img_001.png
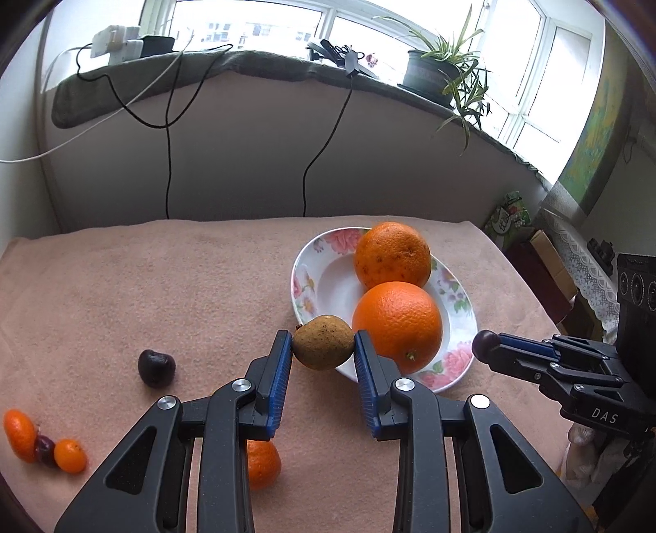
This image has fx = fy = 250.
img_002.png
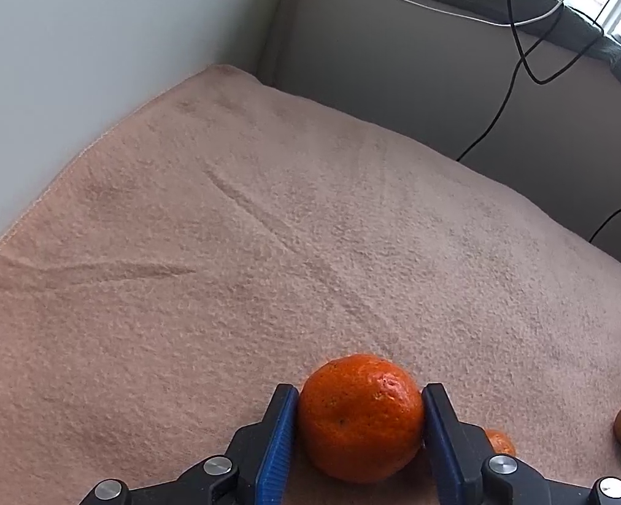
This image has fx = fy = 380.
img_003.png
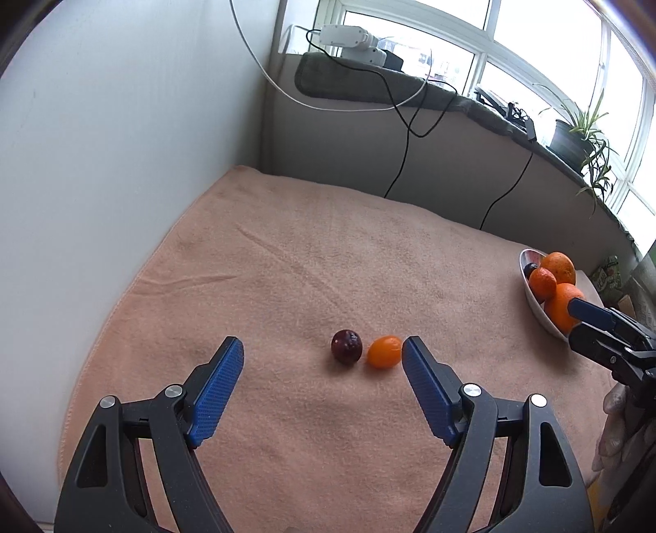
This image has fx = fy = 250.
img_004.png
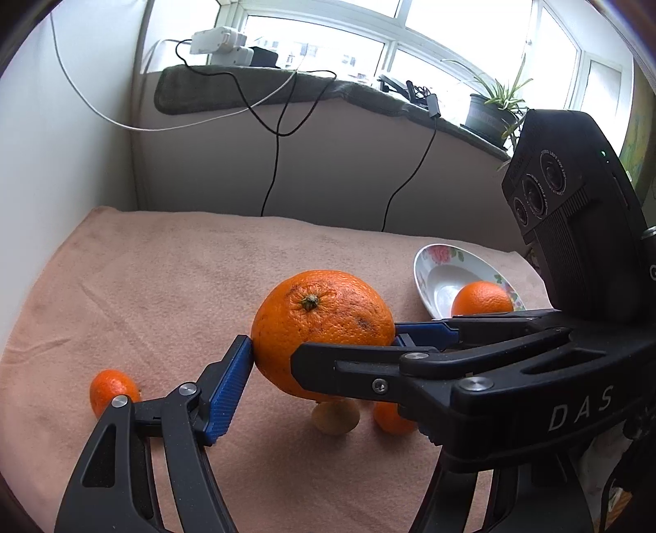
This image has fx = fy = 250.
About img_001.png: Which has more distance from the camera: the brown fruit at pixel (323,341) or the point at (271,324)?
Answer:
The more distant is the point at (271,324).
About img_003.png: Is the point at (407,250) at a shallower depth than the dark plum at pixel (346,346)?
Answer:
no
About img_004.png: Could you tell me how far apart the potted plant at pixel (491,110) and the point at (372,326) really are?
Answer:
approx 64.7 cm
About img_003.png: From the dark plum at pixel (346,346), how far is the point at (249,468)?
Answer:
roughly 10.4 cm
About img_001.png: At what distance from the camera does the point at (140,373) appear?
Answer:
Approximately 12.5 cm.
